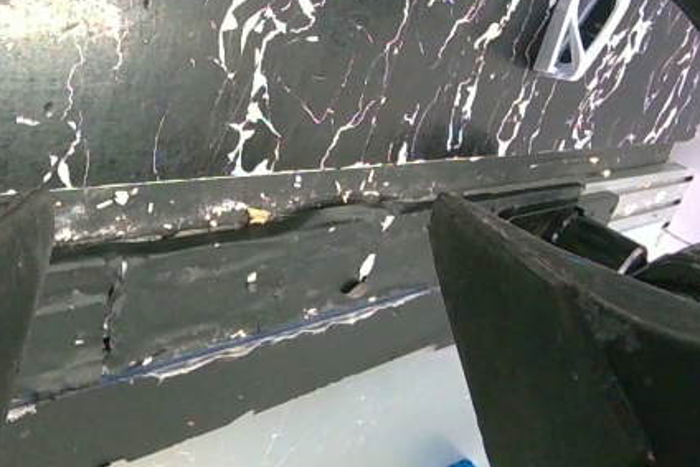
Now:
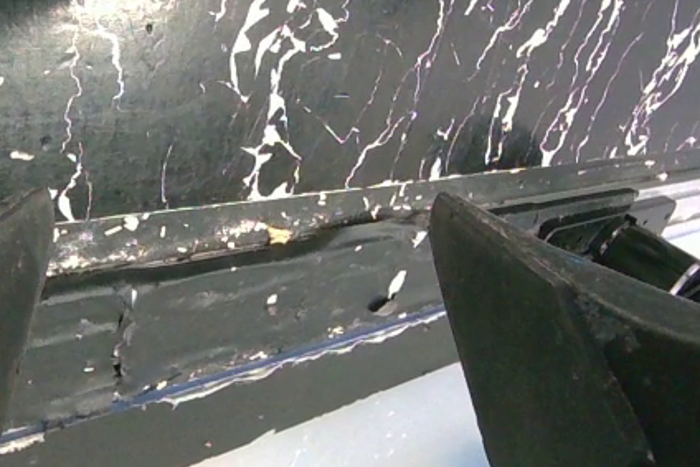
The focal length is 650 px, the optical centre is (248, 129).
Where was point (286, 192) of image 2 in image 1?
[267, 168]
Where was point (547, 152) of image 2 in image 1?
[502, 142]
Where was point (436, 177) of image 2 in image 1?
[403, 161]
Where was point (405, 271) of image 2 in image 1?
[374, 254]
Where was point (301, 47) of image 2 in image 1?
[282, 28]
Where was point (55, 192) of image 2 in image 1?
[55, 159]
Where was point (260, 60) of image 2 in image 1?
[245, 39]
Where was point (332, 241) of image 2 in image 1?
[307, 222]
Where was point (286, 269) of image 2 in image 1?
[265, 247]
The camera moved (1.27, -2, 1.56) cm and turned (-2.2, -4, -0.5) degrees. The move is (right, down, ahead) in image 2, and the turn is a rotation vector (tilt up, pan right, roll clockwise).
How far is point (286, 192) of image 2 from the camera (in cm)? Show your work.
Match in image 1: (267, 168)
Lens distortion: small
Without the rotation = (267, 168) rotated by (2.2, 4, 0.5) degrees = (312, 143)
Shift in y = 143 − 192 = -49 px
Pixels from centre = 143 − 129 = 14 px
Depth = (focal length × move down − pixels from centre × move ahead) / shift = (650 × (-2) − 14 × 1.56) / (-49) = (-1300 − 21.84) / (-49) = -1321.84 / (-49) = 27.0 cm
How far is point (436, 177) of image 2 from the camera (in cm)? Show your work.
Match in image 1: (403, 161)
Lens distortion: small
Without the rotation = (403, 161) rotated by (2.2, 4, 0.5) degrees = (451, 138)
Shift in y = 138 − 177 = -39 px
Pixels from centre = 138 − 129 = 9 px
Depth = (focal length × move down − pixels from centre × move ahead) / shift = (650 × (-2) − 9 × 1.56) / (-39) = (-1300 − 14.04) / (-39) = -1314.04 / (-39) = 33.7 cm
